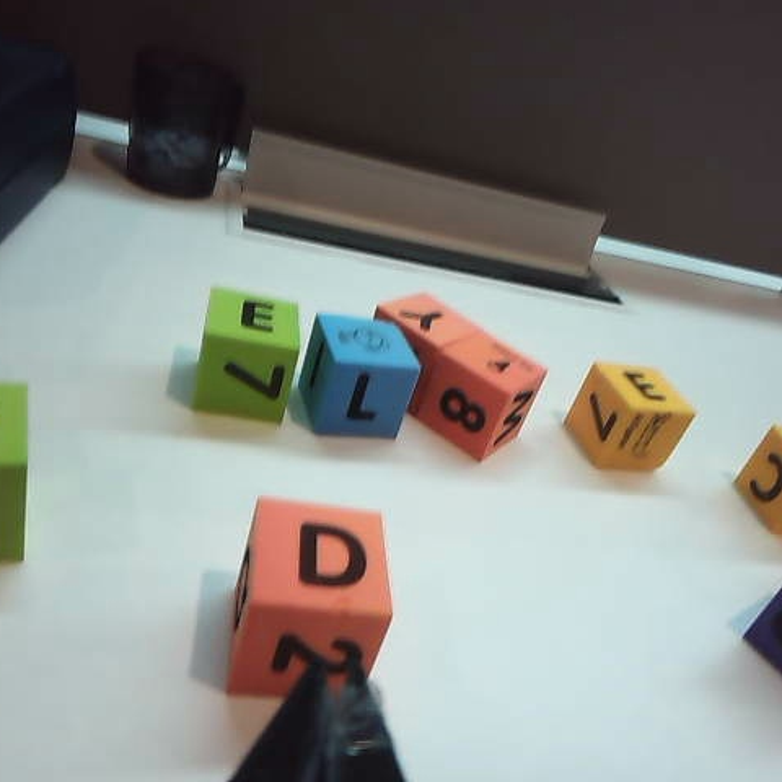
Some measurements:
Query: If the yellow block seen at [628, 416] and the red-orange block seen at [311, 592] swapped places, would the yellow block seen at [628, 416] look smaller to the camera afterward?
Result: no
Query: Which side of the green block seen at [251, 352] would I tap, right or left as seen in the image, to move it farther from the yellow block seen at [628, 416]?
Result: right
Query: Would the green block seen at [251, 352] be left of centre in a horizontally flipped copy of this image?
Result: no
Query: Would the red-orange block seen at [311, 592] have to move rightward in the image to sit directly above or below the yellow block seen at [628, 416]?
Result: yes
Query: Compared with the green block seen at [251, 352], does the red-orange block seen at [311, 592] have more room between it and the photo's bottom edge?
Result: no
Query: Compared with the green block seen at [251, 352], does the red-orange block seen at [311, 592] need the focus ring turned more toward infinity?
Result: no
